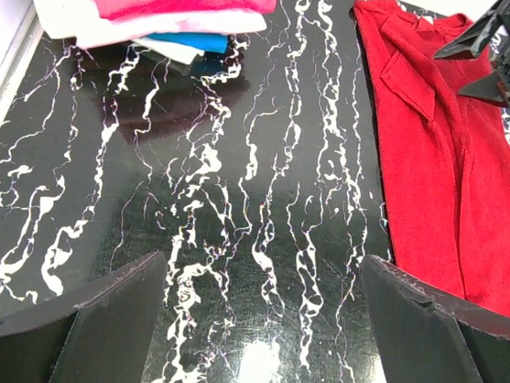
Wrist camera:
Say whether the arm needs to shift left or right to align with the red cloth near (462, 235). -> Going by the photo, right.
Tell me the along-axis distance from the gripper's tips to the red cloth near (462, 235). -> Something like 216 mm.
